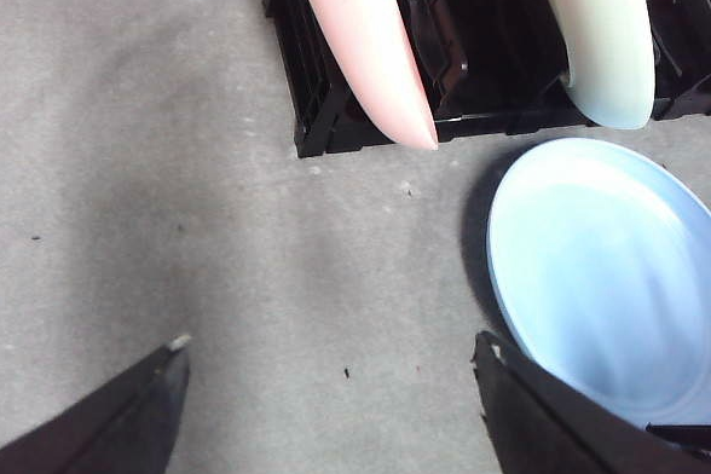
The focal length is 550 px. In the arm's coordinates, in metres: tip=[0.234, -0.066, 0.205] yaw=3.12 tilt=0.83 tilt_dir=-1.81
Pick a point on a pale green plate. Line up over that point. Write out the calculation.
Pale green plate: pixel (596, 13)
Spot straight below the gripper: (255, 428)
Error right in the picture ~ 0.140 m
Error up in the picture ~ 0.179 m
Picture right, in the arm's axes = (cos(yaw), sin(yaw)) = (cos(3.12), sin(3.12)) = (-1.000, 0.022)
Picture up, in the arm's axes = (-sin(yaw), cos(yaw)) = (-0.022, -1.000)
Move = error right * picture right + error up * picture up = 0.140 * (-1.000, 0.022) + 0.179 * (-0.022, -1.000) = (-0.144, -0.176) m
New position = tip + move = (0.234, -0.066) + (-0.144, -0.176) = (0.090, -0.242) m
Length of the move = sqrt((-0.144)**2 + (-0.176)**2) = 0.227 m
Already lined up (within 0.02 m)? 0.227 >= 0.02, so no
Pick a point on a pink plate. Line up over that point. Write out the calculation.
Pink plate: pixel (360, 27)
Spot straight below the gripper: (255, 428)
Error right in the picture ~ 0.024 m
Error up in the picture ~ 0.153 m
Picture right, in the arm's axes = (cos(yaw), sin(yaw)) = (cos(3.12), sin(3.12)) = (-1.000, 0.022)
Picture up, in the arm's axes = (-sin(yaw), cos(yaw)) = (-0.022, -1.000)
Move = error right * picture right + error up * picture up = 0.024 * (-1.000, 0.022) + 0.153 * (-0.022, -1.000) = (-0.027, -0.152) m
New position = tip + move = (0.234, -0.066) + (-0.027, -0.152) = (0.207, -0.218) m
Length of the move = sqrt((-0.027)**2 + (-0.152)**2) = 0.154 m
Already lined up (within 0.02 m)? 0.154 >= 0.02, so no
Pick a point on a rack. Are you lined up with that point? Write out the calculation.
Rack: pixel (481, 63)
Spot straight below the gripper: (255, 428)
Error right in the picture ~ 0.142 m
Error up in the picture ~ 0.242 m
Picture right, in the arm's axes = (cos(yaw), sin(yaw)) = (cos(3.12), sin(3.12)) = (-1.000, 0.022)
Picture up, in the arm's axes = (-sin(yaw), cos(yaw)) = (-0.022, -1.000)
Move = error right * picture right + error up * picture up = 0.142 * (-1.000, 0.022) + 0.242 * (-0.022, -1.000) = (-0.147, -0.239) m
New position = tip + move = (0.234, -0.066) + (-0.147, -0.239) = (0.087, -0.305) m
Length of the move = sqrt((-0.147)**2 + (-0.239)**2) = 0.281 m
Lined up (within 0.02 m)? 0.281 >= 0.02, so no
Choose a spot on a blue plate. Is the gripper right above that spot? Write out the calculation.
Blue plate: pixel (602, 269)
Spot straight below the gripper: (255, 428)
Error right in the picture ~ 0.232 m
Error up in the picture ~ 0.106 m
Picture right, in the arm's axes = (cos(yaw), sin(yaw)) = (cos(3.12), sin(3.12)) = (-1.000, 0.022)
Picture up, in the arm's axes = (-sin(yaw), cos(yaw)) = (-0.022, -1.000)
Move = error right * picture right + error up * picture up = 0.232 * (-1.000, 0.022) + 0.106 * (-0.022, -1.000) = (-0.234, -0.101) m
New position = tip + move = (0.234, -0.066) + (-0.234, -0.101) = (0.000, -0.167) m
Length of the move = sqrt((-0.234)**2 + (-0.101)**2) = 0.255 m
Lined up (within 0.02 m)? 0.255 >= 0.02, so no
